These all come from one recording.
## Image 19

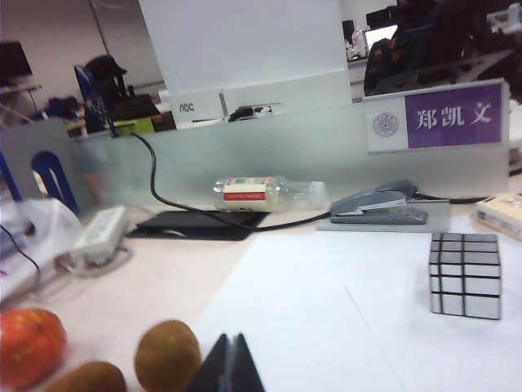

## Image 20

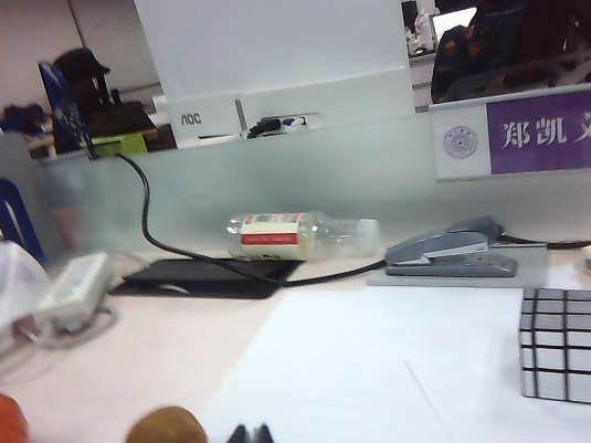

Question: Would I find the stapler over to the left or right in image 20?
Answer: right

